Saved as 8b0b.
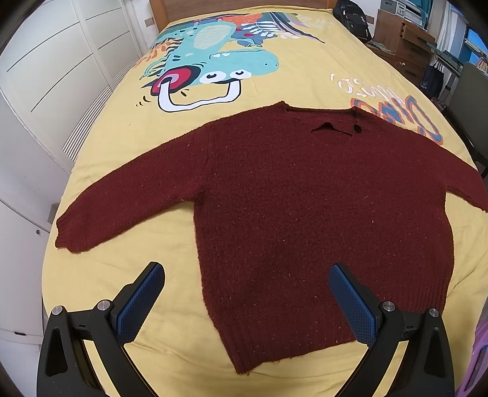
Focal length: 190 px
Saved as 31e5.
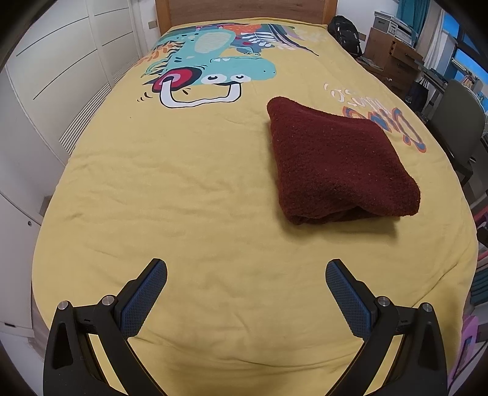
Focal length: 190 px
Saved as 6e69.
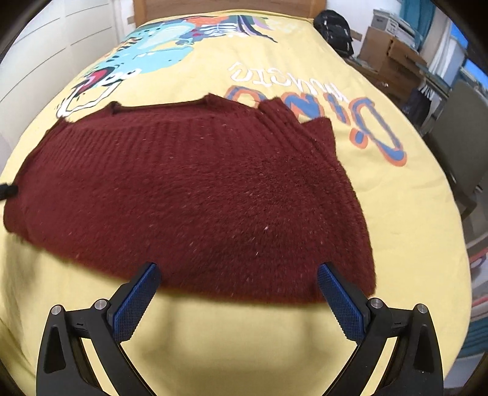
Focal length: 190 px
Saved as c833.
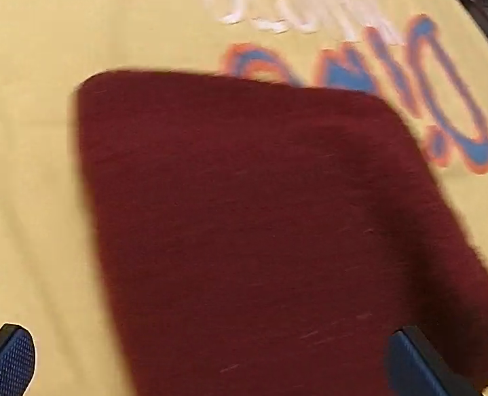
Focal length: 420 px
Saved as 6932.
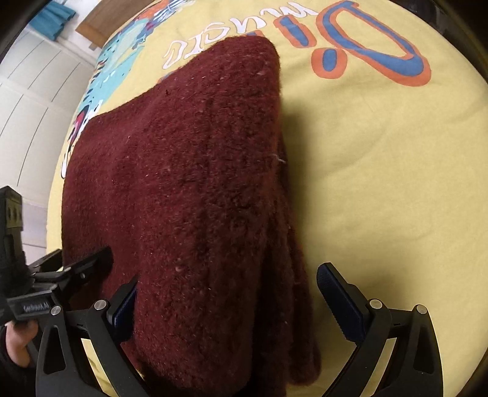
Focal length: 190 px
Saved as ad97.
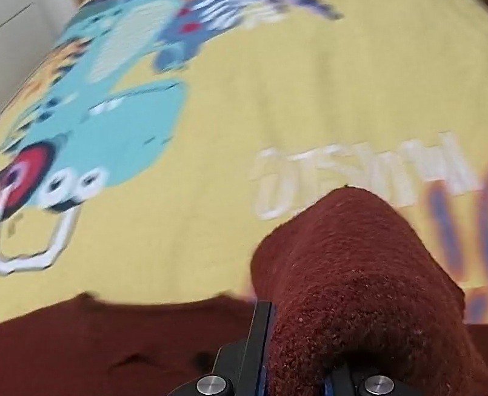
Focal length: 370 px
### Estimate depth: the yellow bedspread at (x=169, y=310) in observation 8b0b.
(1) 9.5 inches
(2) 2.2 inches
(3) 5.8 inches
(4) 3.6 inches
1

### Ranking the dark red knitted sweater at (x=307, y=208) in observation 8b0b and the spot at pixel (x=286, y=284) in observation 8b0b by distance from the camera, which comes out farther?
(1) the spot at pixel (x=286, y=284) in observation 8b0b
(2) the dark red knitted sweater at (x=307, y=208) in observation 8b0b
2

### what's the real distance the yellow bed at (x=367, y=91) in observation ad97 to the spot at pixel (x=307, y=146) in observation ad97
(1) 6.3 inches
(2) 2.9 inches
1

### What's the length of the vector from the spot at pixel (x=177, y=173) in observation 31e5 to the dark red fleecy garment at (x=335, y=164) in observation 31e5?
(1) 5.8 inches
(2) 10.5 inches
2

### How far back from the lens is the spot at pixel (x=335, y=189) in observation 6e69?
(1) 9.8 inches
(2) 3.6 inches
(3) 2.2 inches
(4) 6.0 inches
4

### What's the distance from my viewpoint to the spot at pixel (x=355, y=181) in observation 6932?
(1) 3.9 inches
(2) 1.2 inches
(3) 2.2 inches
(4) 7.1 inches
1

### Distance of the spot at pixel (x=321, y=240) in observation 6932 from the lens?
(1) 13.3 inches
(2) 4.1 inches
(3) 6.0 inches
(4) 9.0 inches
2

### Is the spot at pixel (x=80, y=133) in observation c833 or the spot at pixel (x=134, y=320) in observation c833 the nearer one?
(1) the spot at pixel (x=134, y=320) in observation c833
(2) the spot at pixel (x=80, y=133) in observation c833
1

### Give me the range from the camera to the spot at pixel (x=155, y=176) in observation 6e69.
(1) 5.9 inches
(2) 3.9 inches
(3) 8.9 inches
1

